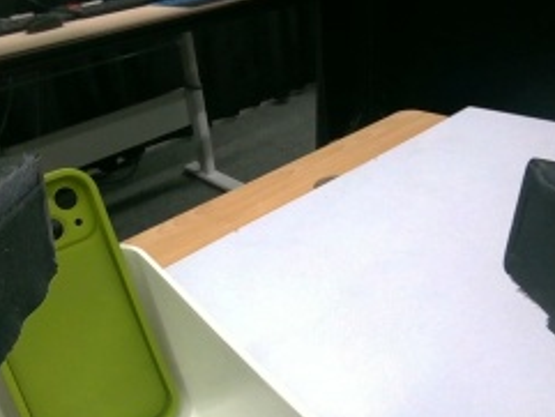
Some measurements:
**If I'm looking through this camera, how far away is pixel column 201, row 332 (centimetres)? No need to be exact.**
23 cm

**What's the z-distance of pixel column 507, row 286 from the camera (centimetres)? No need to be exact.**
37 cm

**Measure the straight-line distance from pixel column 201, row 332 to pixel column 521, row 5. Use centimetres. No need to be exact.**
131 cm

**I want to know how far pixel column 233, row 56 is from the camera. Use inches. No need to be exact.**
97 in

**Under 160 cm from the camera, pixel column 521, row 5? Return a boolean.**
true

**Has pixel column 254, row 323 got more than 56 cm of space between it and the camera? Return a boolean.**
false

